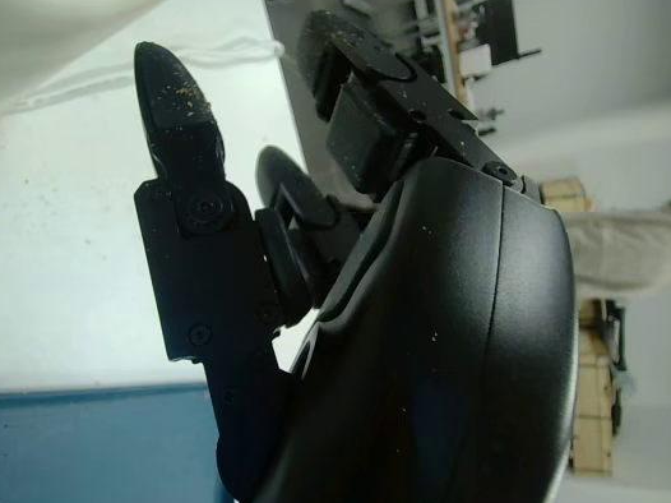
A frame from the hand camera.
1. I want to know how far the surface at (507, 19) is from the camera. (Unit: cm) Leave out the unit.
283.8
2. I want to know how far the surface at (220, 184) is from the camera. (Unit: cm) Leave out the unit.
7.7
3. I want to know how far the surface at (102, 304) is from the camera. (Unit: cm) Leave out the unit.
24.7
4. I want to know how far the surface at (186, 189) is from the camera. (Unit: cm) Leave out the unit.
7.5
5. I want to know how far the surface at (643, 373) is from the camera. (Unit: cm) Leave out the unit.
303.2
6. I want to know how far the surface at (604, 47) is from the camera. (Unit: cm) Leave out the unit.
296.7
